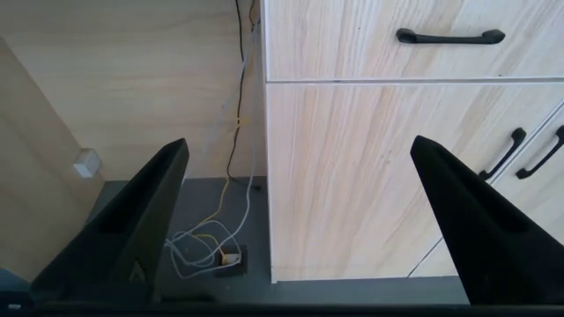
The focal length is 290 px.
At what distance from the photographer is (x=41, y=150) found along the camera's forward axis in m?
0.93

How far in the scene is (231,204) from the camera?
1179 mm

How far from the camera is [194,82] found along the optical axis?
3.024 feet

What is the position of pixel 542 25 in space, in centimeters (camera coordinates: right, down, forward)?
(32.4, -16.5, 35.8)

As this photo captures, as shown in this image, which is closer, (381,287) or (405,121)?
(405,121)

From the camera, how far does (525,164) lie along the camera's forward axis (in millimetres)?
569

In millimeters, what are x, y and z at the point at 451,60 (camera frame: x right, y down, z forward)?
(227, -130, 383)

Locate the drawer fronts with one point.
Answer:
(405, 158)

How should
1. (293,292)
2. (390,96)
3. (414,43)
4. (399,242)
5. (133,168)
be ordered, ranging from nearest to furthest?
(414,43) → (390,96) → (399,242) → (293,292) → (133,168)

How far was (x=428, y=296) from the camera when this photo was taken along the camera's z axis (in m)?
0.94

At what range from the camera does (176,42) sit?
82.7 centimetres

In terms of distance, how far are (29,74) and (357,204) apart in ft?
3.40

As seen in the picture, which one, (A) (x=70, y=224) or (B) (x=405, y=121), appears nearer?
(B) (x=405, y=121)

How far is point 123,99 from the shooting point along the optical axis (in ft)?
3.15

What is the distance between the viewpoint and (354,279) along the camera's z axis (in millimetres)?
979

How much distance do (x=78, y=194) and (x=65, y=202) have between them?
0.07 m

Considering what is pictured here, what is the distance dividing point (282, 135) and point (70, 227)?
102.0 centimetres

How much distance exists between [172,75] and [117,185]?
2.078ft
